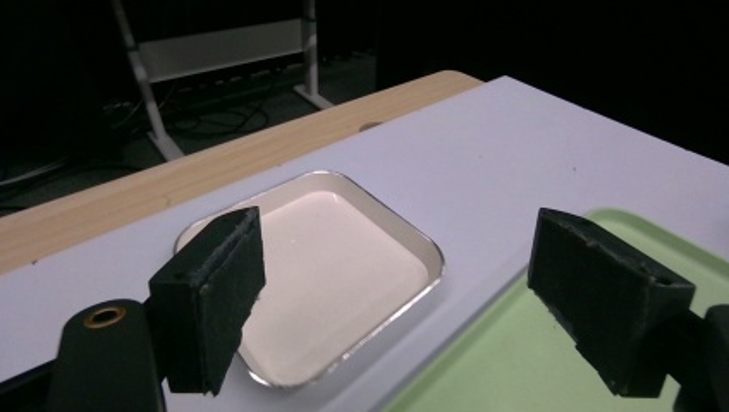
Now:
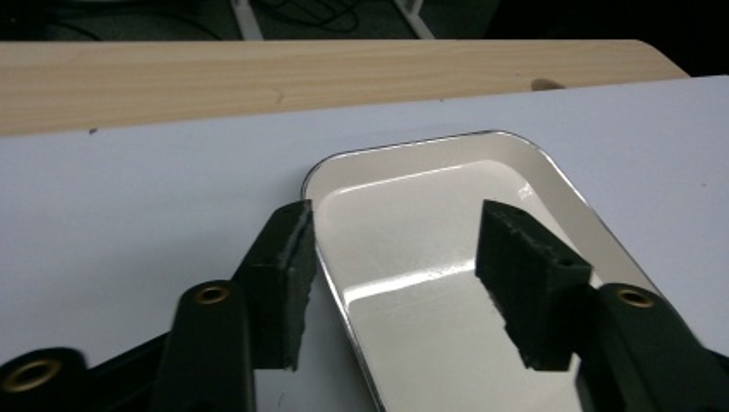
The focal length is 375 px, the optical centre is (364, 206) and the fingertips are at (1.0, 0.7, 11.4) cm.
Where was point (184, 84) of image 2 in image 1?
[97, 214]
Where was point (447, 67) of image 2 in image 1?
[291, 139]
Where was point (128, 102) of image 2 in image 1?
[57, 238]
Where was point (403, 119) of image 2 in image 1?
[249, 186]
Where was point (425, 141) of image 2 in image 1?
[257, 195]
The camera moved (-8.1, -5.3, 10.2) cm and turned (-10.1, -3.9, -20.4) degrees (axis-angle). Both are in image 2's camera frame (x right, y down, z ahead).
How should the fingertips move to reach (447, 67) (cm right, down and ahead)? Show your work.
Same point in image 1: (291, 139)
Lens distortion: small
Corrected for the turn = (291, 139) rotated by (10.1, 3.9, 20.4) degrees = (355, 52)
Shift in x = 355 - 447 = -92 px
Pixels from centre = 355 - 364 = -9 px
Depth = (focal length * move right - pixels from centre * move ahead) / shift = (375 * (-8.1) - (-9) * 10.2) / (-92) = (-3037.5 - (-91.8)) / (-92) = -2945.7 / (-92) = 32.0 cm
Right of the camera = (x - centre x) * depth / focal length = (447 - 364) * 32.0 / 375 = 7.1 cm
Down from the camera = (y - centre y) * depth / focal length = (67 - 206) * 32.0 / 375 = -11.9 cm
Offset = (right, down, depth) - fingertips = (7.1, -11.9, 32.0) - (1.0, 0.7, 11.4) = (6.1, -12.6, 20.6) cm
Between the fingers? no
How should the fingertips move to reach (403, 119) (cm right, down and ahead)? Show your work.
Same point in image 1: (249, 186)
Lens distortion: small
Corrected for the turn = (249, 186) rotated by (10.1, 3.9, 20.4) degrees = (299, 85)
Shift in x = 299 - 403 = -104 px
Pixels from centre = 299 - 364 = -65 px
Depth = (focal length * move right - pixels from centre * move ahead) / shift = (375 * (-8.1) - (-65) * 10.2) / (-104) = (-3037.5 - (-663)) / (-104) = -2374.5 / (-104) = 22.8 cm
Right of the camera = (x - centre x) * depth / focal length = (403 - 364) * 22.8 / 375 = 2.4 cm
Down from the camera = (y - centre y) * depth / focal length = (119 - 206) * 22.8 / 375 = -5.3 cm
Offset = (right, down, depth) - fingertips = (2.4, -5.3, 22.8) - (1.0, 0.7, 11.4) = (1.4, -6.0, 11.4) cm
Between the fingers? no
